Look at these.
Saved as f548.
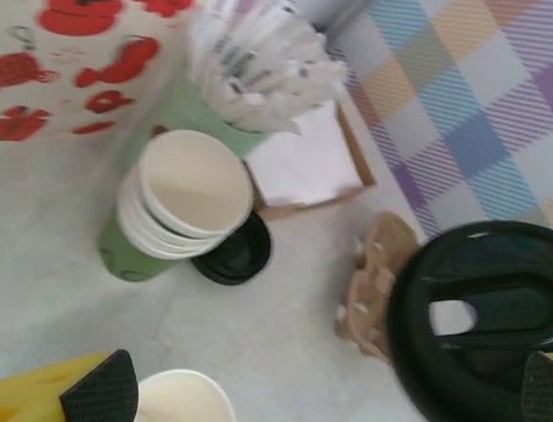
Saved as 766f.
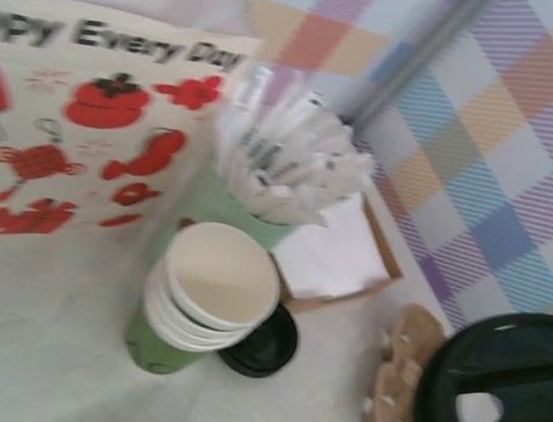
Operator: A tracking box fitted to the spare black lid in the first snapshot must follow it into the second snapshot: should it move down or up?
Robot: Down.
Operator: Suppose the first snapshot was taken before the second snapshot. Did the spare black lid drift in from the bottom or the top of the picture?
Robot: The top.
